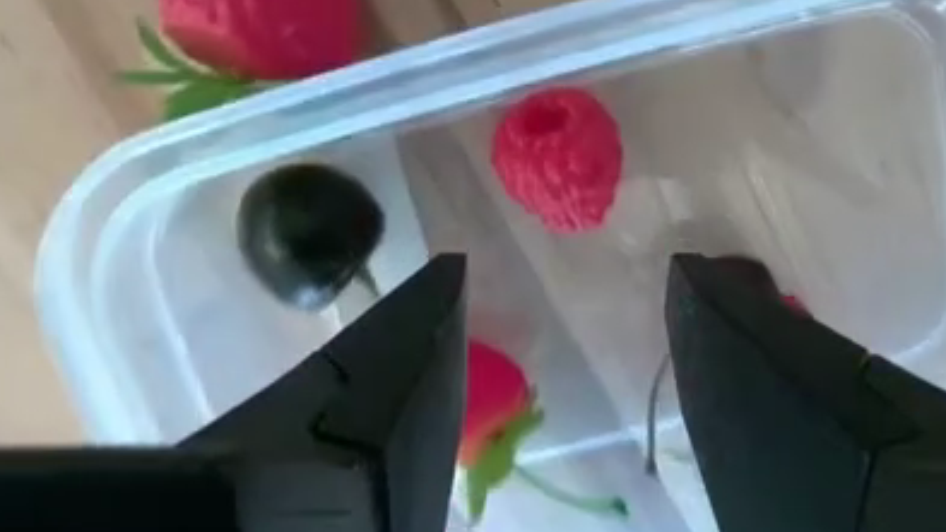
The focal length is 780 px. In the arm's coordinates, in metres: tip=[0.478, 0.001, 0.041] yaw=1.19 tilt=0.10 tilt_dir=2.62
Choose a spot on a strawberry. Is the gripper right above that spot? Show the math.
Strawberry: pixel (492, 400)
Spot straight below the gripper: (569, 234)
Error right in the picture ≈ -0.014 m
Error up in the picture ≈ -0.037 m
Picture right, in the arm's axes = (cos(yaw), sin(yaw)) = (cos(1.19), sin(1.19)) = (0.372, 0.928)
Picture up, in the arm's axes = (-sin(yaw), cos(yaw)) = (-0.928, 0.372)
Move = error right * picture right + error up * picture up = -0.014 * (0.372, 0.928) + (-0.037) * (-0.928, 0.372) = (0.029, -0.027) m
Target = tip + move = (0.478, 0.001) + (0.029, -0.027) = (0.507, -0.026) m
Length of the move = sqrt(0.029^2 + (-0.027)^2) = 0.040 m
Lined up (within 0.02 m)? 0.040 >= 0.02, so no
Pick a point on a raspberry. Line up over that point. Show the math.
Raspberry: pixel (557, 162)
Spot straight below the gripper: (569, 234)
Error right in the picture ≈ -0.002 m
Error up in the picture ≈ 0.014 m
Picture right, in the arm's axes = (cos(yaw), sin(yaw)) = (cos(1.19), sin(1.19)) = (0.372, 0.928)
Picture up, in the arm's axes = (-sin(yaw), cos(yaw)) = (-0.928, 0.372)
Move = error right * picture right + error up * picture up = -0.002 * (0.372, 0.928) + 0.014 * (-0.928, 0.372) = (-0.014, 0.003) m
Target = tip + move = (0.478, 0.001) + (-0.014, 0.003) = (0.464, 0.004) m
Length of the move = sqrt((-0.014)^2 + 0.003^2) = 0.014 m
Already lined up (within 0.02 m)? 0.014 < 0.02, so yes
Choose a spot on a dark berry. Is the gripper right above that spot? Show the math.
Dark berry: pixel (309, 229)
Spot straight below the gripper: (569, 234)
Error right in the picture ≈ -0.043 m
Error up in the picture ≈ 0.003 m
Picture right, in the arm's axes = (cos(yaw), sin(yaw)) = (cos(1.19), sin(1.19)) = (0.372, 0.928)
Picture up, in the arm's axes = (-sin(yaw), cos(yaw)) = (-0.928, 0.372)
Move = error right * picture right + error up * picture up = -0.043 * (0.372, 0.928) + 0.003 * (-0.928, 0.372) = (-0.019, -0.039) m
Target = tip + move = (0.478, 0.001) + (-0.019, -0.039) = (0.459, -0.038) m
Length of the move = sqrt((-0.019)^2 + (-0.039)^2) = 0.043 m
Lined up (within 0.02 m)? 0.043 >= 0.02, so no
